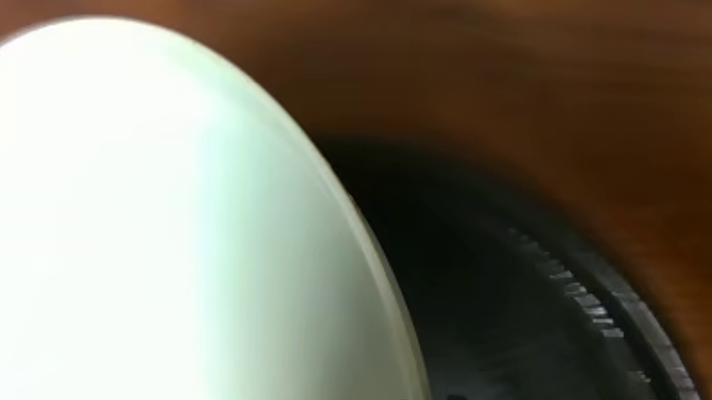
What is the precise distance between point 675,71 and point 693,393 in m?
0.155

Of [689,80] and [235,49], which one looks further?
[235,49]

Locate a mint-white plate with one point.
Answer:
(114, 271)

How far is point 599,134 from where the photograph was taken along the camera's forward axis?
279mm

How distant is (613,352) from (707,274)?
0.059 meters

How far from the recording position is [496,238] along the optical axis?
0.885 ft

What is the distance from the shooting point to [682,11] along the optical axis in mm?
284

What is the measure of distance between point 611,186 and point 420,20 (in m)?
0.129

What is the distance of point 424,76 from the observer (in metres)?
0.301

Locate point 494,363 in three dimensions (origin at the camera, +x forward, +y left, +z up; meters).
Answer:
(0.261, -0.064, -0.075)

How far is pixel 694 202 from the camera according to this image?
26.4 cm

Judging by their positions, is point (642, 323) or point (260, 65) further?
point (260, 65)

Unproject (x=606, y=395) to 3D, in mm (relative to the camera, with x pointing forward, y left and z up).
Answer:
(248, -112, -88)

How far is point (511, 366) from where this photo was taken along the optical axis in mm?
259

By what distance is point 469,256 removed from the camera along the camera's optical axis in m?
0.272

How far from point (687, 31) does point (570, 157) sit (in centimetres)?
8.9

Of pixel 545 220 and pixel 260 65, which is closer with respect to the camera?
pixel 545 220

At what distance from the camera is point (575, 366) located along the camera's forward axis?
253 millimetres
